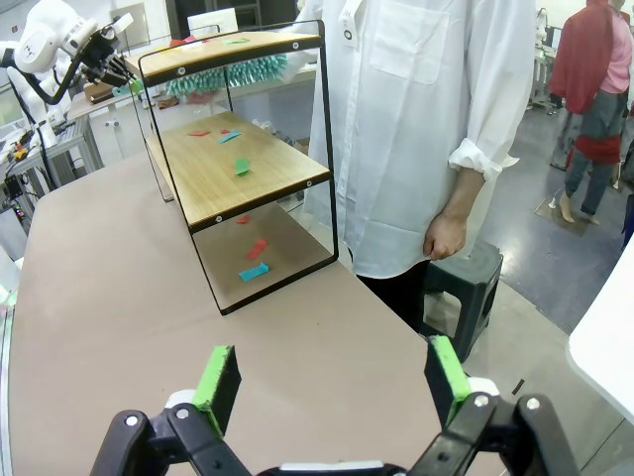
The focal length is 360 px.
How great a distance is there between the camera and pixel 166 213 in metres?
0.73

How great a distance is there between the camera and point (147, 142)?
659 millimetres

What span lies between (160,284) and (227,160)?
0.773 feet

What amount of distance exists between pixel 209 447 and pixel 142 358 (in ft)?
1.46

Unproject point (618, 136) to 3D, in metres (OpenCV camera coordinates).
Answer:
(1.768, -0.645, 1.491)

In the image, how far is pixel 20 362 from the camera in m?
0.43

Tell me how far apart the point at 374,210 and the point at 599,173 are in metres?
1.98

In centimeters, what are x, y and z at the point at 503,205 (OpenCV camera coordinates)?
(120.6, -26.1, 210.1)

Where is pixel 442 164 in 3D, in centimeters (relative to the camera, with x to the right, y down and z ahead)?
(21.8, -14.4, 59.2)

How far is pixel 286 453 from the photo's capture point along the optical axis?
0.34m

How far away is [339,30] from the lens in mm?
588

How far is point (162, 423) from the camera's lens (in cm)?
8.7

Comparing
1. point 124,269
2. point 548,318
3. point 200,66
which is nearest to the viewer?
point 200,66

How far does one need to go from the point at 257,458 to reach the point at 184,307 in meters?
0.26

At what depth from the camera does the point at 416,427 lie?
0.35 meters

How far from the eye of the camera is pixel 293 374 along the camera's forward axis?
420 millimetres

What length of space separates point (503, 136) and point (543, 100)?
454.0 centimetres

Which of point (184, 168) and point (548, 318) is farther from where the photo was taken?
point (548, 318)

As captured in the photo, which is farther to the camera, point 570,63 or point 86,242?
point 570,63

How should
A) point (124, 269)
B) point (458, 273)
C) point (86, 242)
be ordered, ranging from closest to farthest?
1. point (124, 269)
2. point (86, 242)
3. point (458, 273)

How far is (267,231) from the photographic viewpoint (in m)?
0.65

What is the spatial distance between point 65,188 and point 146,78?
2.899ft

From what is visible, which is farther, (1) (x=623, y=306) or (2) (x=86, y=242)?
(2) (x=86, y=242)
